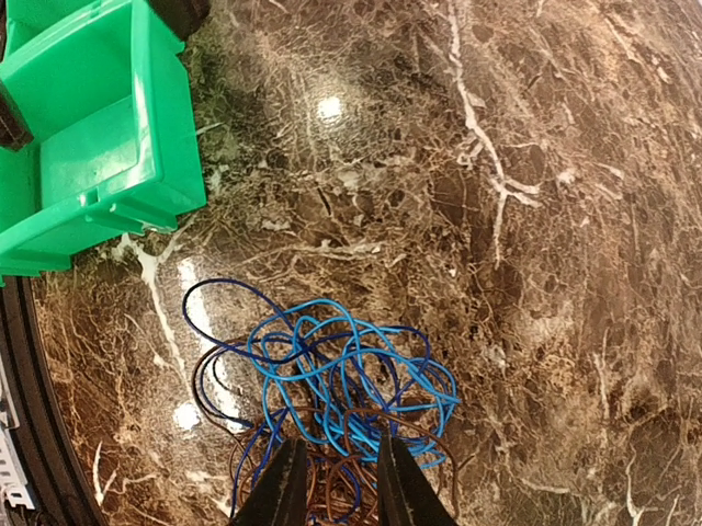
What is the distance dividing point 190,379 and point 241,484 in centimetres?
7.2

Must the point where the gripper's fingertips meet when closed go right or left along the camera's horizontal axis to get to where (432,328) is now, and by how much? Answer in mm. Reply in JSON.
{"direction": "right", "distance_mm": 50}

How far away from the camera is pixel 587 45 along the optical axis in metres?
0.211

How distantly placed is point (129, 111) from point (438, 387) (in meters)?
0.266

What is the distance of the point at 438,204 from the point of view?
0.676 feet

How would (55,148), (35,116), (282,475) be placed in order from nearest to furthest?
(282,475), (35,116), (55,148)

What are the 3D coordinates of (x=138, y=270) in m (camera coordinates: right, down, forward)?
(-0.125, 0.004, 0.211)

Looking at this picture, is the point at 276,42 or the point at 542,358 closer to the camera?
the point at 542,358

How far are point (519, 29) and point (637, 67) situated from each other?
0.111 m

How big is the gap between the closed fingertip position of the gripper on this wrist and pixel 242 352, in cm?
11.5

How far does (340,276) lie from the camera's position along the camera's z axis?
20.5cm

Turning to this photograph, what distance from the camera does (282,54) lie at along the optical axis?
0.718 ft

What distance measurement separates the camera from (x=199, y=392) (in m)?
0.203

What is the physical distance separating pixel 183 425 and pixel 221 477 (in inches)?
1.55

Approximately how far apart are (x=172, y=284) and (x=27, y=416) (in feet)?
0.589

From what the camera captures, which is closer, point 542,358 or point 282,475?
point 282,475

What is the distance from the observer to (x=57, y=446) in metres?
0.203

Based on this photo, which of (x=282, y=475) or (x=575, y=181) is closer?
(x=282, y=475)

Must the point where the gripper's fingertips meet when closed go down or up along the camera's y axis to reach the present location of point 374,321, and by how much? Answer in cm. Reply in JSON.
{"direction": "up", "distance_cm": 2.1}

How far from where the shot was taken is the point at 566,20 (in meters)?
0.213

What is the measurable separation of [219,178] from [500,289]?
17.6 cm

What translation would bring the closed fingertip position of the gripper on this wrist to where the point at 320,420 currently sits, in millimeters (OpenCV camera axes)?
(-11, 35, 103)

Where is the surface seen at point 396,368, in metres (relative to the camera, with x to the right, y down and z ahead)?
(0.031, 0.057, 0.199)

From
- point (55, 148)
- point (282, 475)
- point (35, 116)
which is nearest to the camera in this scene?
point (282, 475)

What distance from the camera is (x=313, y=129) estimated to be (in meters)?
0.213

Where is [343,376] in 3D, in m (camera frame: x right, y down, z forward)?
(0.002, 0.061, 0.198)

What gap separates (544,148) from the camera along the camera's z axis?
206mm
